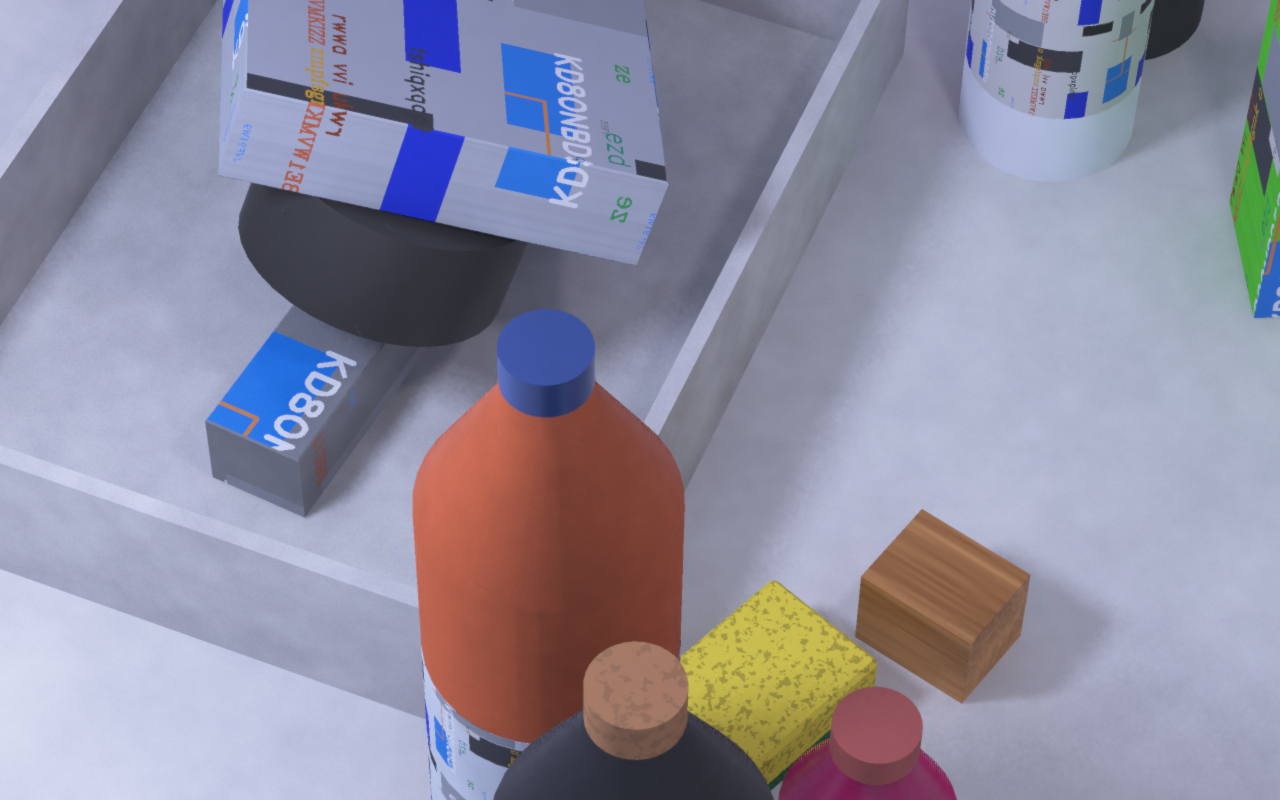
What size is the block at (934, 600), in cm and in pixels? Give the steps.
Real span ≈ 6.5 cm
Opposite edges: (873, 562), (1009, 647)
Span in pixels = √((1009 − 873)² + (647 − 562)²) = 160 px
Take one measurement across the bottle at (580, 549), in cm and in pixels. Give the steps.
Real span ≈ 8.6 cm
Opposite edges: (416, 560), (683, 543)
Span in pixels = √((683 − 416)² + (560 − 543)²) = 268 px
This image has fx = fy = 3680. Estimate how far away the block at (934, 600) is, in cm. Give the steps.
Depth = focal length × real span ÷ span in pixels = 3680 × 6.5 ÷ 160 = 149.5 cm
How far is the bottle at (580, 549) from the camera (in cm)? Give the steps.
Depth = focal length × real span ÷ span in pixels = 3680 × 8.6 ÷ 268 = 118.1 cm
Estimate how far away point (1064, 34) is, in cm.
150.9
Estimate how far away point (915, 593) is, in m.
1.397
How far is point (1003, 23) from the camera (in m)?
1.520
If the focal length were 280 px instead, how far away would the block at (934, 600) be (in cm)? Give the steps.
Depth = focal length × real span ÷ span in pixels = 280 × 6.5 ÷ 160 = 11.4 cm
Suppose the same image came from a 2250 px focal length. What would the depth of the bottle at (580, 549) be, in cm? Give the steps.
Depth = focal length × real span ÷ span in pixels = 2250 × 8.6 ÷ 268 = 72.2 cm
